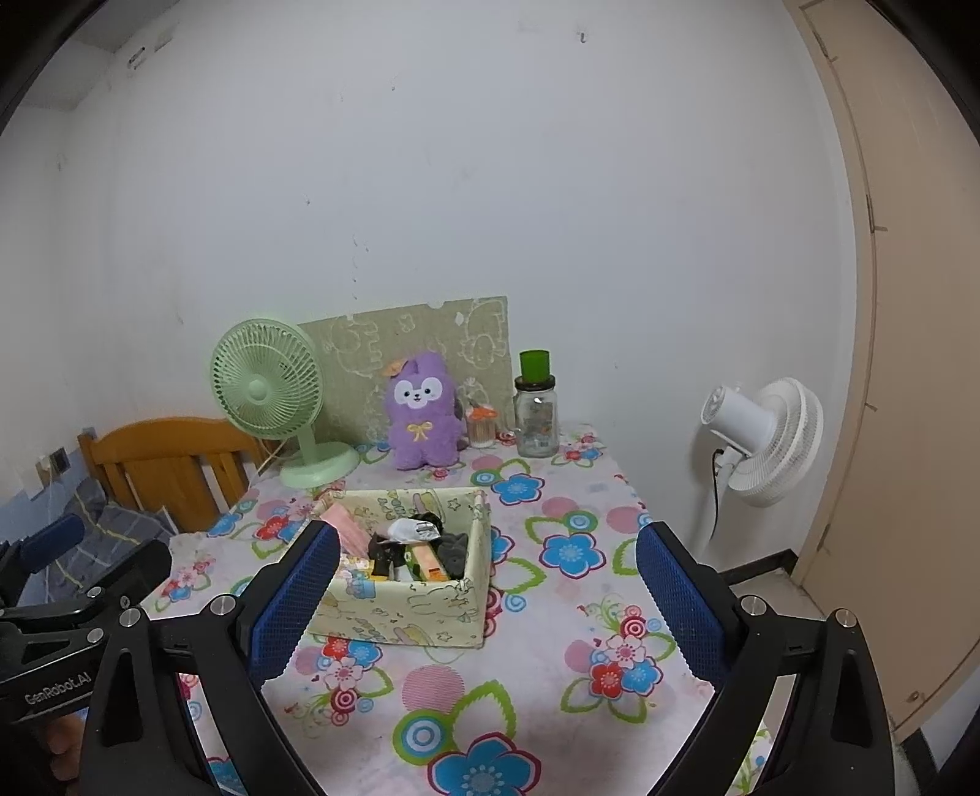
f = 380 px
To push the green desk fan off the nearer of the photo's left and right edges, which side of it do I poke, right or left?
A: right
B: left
A: right
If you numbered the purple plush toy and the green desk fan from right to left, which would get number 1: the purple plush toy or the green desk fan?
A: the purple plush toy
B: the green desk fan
A: the purple plush toy
